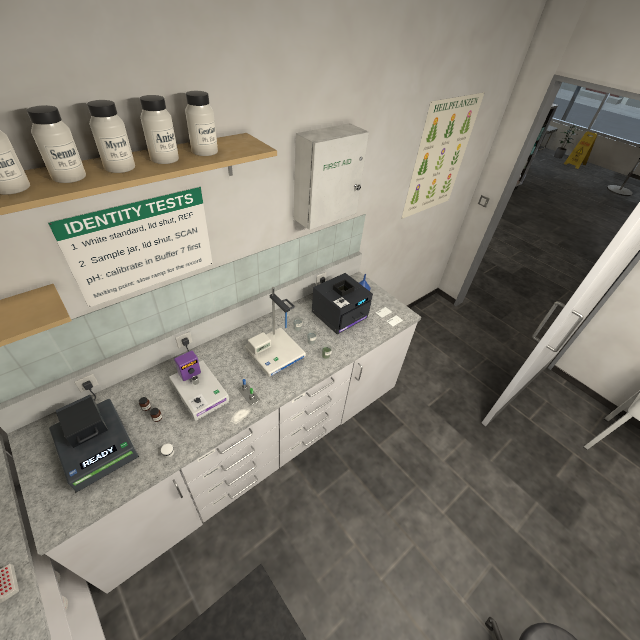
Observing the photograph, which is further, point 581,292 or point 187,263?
point 581,292

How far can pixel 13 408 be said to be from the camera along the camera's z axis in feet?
5.429

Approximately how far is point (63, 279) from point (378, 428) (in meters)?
2.268

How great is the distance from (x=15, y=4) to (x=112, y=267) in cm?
87.2

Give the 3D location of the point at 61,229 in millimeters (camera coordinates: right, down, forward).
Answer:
(-973, -341, 1397)

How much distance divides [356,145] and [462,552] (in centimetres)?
247.4

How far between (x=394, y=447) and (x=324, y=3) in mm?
2638

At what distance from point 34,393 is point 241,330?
104.7 cm

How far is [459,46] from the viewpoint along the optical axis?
7.138 ft

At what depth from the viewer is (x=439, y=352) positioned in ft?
11.512

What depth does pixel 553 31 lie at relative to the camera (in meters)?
2.475

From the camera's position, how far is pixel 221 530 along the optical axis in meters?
2.293

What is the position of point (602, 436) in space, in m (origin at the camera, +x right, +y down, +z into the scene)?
(2.086, 0.860, 2.740)

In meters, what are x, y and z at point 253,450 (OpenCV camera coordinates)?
(-0.359, 0.704, 2.001)

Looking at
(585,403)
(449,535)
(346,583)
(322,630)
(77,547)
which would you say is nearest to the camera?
(77,547)

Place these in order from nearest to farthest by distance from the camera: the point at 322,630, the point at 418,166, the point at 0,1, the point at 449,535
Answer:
the point at 0,1
the point at 322,630
the point at 449,535
the point at 418,166

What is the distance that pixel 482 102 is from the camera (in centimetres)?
264.2

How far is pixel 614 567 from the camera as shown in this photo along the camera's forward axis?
90.86 inches

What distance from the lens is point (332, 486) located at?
253.6 centimetres

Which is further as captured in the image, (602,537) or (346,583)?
(602,537)

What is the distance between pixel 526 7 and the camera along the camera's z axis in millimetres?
2353

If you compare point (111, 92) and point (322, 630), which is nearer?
point (111, 92)

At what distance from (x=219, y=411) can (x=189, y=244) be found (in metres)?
0.839
